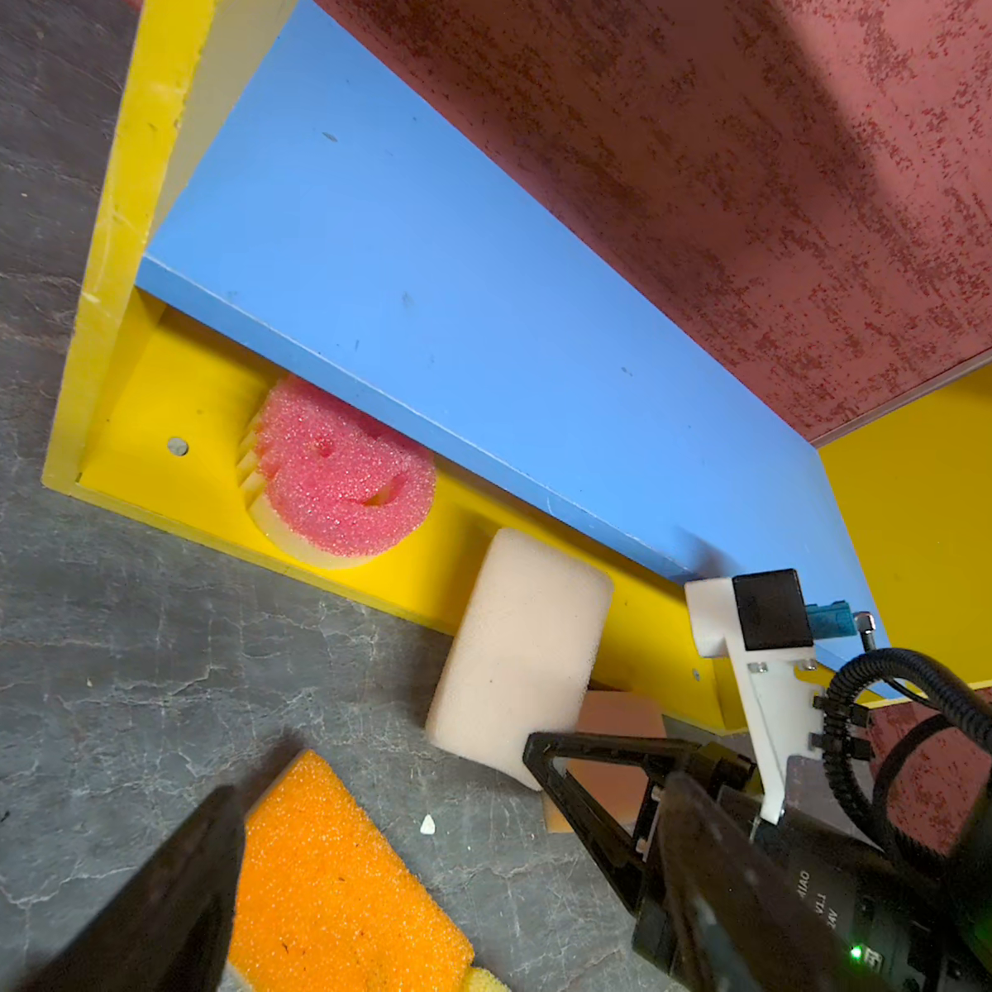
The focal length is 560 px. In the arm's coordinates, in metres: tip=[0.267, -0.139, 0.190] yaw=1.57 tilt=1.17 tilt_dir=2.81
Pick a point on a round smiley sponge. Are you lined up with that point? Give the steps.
Round smiley sponge: at (340, 480)
Spot straight below the gripper: (158, 862)
Gap right in the picture ~ 0.032 m
Gap up in the picture ~ 0.152 m
Picture right, in the arm's axes = (cos(yaw), sin(yaw)) = (cos(1.57), sin(1.57)) = (0.001, 1.000)
Picture up, in the arm's axes = (-sin(yaw), cos(yaw)) = (-1.000, 0.001)
Move = gap right * picture right + gap up * picture up = 0.032 * (0.001, 1.000) + 0.152 * (-1.000, 0.001) = (-0.152, 0.032) m
Goal = tip + move = (0.267, -0.139) + (-0.152, 0.032) = (0.115, -0.107) m
Distance to move = sqrt((-0.152)**2 + 0.032**2) = 0.155 m
Lined up (within 0.02 m)? 0.155 >= 0.02, so no
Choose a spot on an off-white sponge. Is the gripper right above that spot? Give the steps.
Off-white sponge: at (522, 655)
Spot straight below the gripper: (158, 862)
Gap right in the picture ~ 0.138 m
Gap up in the picture ~ 0.085 m
Picture right, in the arm's axes = (cos(yaw), sin(yaw)) = (cos(1.57), sin(1.57)) = (0.001, 1.000)
Picture up, in the arm's axes = (-sin(yaw), cos(yaw)) = (-1.000, 0.001)
Move = gap right * picture right + gap up * picture up = 0.138 * (0.001, 1.000) + 0.085 * (-1.000, 0.001) = (-0.085, 0.138) m
Goal = tip + move = (0.267, -0.139) + (-0.085, 0.138) = (0.182, -0.001) m
Distance to move = sqrt((-0.085)**2 + 0.138**2) = 0.162 m
Lined up (within 0.02 m)? 0.162 >= 0.02, so no
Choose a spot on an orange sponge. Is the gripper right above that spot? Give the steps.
Orange sponge: at (340, 924)
Spot straight below the gripper: (158, 862)
Gap right in the picture ~ 0.069 m
Gap up in the picture ~ -0.020 m
Picture right, in the arm's axes = (cos(yaw), sin(yaw)) = (cos(1.57), sin(1.57)) = (0.001, 1.000)
Picture up, in the arm's axes = (-sin(yaw), cos(yaw)) = (-1.000, 0.001)
Move = gap right * picture right + gap up * picture up = 0.069 * (0.001, 1.000) + (-0.020) * (-1.000, 0.001) = (0.020, 0.069) m
Goal = tip + move = (0.267, -0.139) + (0.020, 0.069) = (0.287, -0.070) m
Distance to move = sqrt(0.020**2 + 0.069**2) = 0.072 m
Lined up (within 0.02 m)? 0.072 >= 0.02, so no
